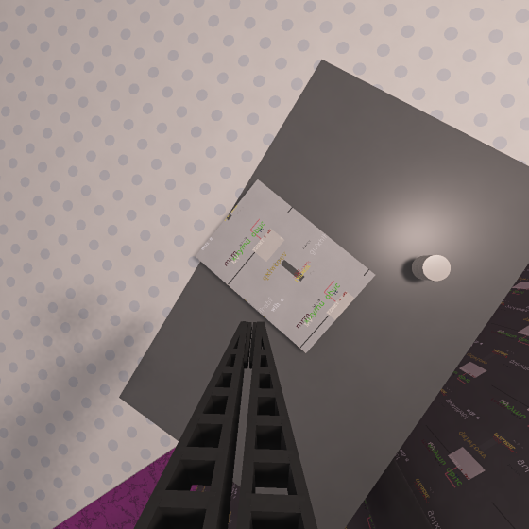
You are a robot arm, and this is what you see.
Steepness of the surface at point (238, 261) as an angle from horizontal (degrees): 0
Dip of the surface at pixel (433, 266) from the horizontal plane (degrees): 0
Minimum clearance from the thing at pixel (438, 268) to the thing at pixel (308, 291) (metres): 0.06
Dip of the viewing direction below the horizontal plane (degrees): 84
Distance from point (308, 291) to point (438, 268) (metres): 0.19
